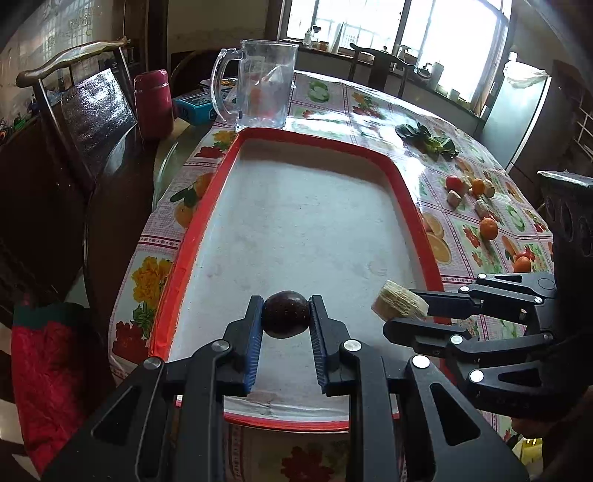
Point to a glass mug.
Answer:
(265,89)

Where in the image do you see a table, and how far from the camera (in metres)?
(334, 108), 0.413 metres

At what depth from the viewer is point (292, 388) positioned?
127 millimetres

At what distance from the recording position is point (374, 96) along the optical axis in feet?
1.501

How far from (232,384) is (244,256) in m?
0.127

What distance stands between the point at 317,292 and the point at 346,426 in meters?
0.104

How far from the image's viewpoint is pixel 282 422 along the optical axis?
0.097 metres

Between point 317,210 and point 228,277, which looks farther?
point 317,210

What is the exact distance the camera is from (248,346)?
7.8cm

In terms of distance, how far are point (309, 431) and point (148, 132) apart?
0.474 m

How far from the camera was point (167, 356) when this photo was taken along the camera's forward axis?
0.117 meters

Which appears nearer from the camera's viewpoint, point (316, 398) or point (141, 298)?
point (316, 398)

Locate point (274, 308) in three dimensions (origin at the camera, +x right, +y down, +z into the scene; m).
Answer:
(-0.005, 0.032, 0.109)

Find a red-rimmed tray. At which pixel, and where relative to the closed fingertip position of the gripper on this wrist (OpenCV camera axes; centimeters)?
(401, 187), offset (14.2, -10.3, 11.7)

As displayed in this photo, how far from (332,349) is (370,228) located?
174mm

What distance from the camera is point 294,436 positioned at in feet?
0.351

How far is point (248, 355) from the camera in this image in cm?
7.5

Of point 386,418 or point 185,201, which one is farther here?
point 185,201

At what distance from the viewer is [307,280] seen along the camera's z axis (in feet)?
0.590

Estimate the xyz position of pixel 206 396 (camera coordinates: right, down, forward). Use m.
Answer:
(-0.023, 0.045, 0.053)
